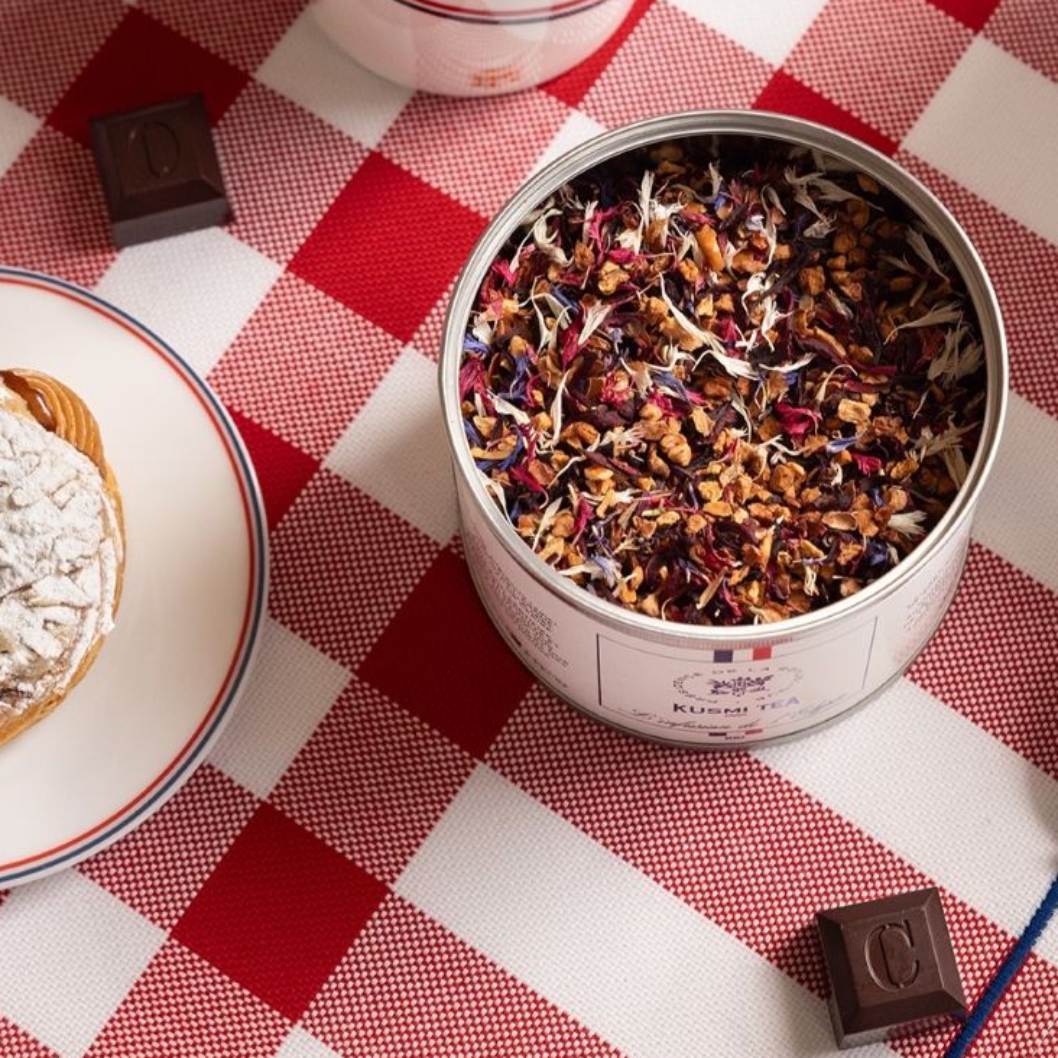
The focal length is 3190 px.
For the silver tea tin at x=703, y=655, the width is 88 millimetres.
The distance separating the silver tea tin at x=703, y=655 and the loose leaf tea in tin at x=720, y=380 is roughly 57 millimetres.
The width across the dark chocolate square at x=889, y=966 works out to 26 millimetres.
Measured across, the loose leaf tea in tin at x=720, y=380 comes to 93 millimetres.
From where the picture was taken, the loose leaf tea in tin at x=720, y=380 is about 570 millimetres away.
